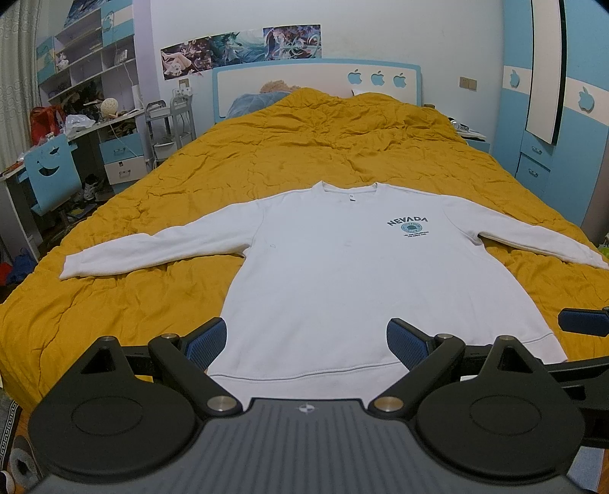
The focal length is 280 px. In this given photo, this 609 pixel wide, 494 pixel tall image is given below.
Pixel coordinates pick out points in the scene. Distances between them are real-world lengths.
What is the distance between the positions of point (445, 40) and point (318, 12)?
0.991m

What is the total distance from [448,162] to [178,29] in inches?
86.38

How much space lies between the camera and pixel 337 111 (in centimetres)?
148.3

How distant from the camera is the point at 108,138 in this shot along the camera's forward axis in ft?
5.564

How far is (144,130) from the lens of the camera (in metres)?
1.670

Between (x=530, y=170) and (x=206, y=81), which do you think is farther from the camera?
(x=206, y=81)

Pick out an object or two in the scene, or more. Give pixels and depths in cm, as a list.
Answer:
- creased mustard-yellow quilt (324, 144): 118.0 cm
- blue pillow (251, 104): 151.1 cm
- white sweatshirt (354, 273): 43.4 cm
- headboard (316, 76): 178.1 cm
- bed (114, 303): 38.9 cm

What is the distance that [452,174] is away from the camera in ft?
2.863

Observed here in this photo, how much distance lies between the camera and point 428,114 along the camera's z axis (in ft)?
4.977

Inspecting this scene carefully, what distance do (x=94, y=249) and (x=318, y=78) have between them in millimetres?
1894

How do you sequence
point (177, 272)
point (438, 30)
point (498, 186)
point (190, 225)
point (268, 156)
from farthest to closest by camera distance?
point (438, 30), point (268, 156), point (498, 186), point (190, 225), point (177, 272)

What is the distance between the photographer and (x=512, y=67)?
54.98 inches

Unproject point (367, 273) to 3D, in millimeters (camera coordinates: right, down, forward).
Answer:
(96, 31, 436)

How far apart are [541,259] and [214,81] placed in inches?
88.87

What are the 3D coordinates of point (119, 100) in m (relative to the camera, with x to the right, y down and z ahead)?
(-1.567, -1.289, 1.739)

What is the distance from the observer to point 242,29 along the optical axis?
1.593 meters

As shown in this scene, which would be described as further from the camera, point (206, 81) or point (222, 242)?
point (206, 81)

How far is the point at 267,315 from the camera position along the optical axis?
359 millimetres
